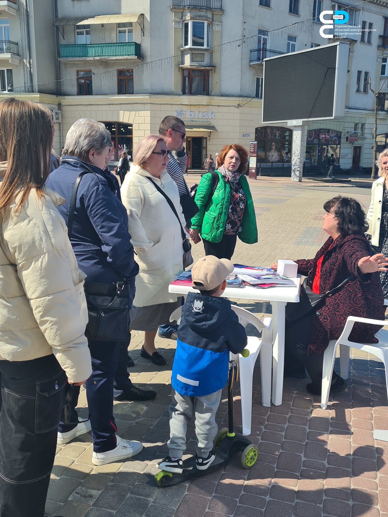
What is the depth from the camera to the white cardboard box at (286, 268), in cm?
364.6
